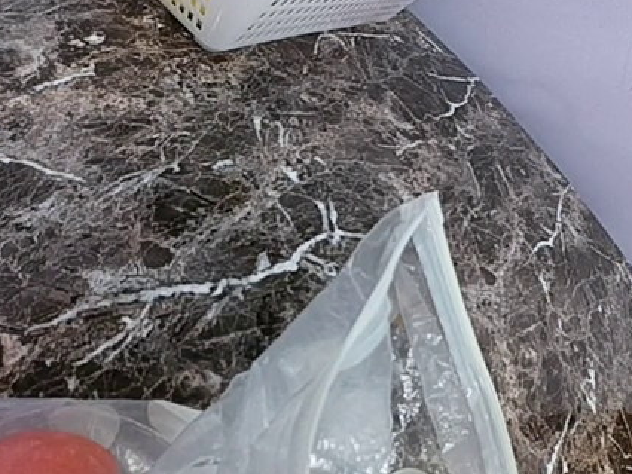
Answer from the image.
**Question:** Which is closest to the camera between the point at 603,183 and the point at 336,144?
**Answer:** The point at 336,144.

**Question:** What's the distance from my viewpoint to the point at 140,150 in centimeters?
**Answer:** 27.3 cm.

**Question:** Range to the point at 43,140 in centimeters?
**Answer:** 24.4 cm.

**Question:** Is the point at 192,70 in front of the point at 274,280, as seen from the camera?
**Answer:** No.

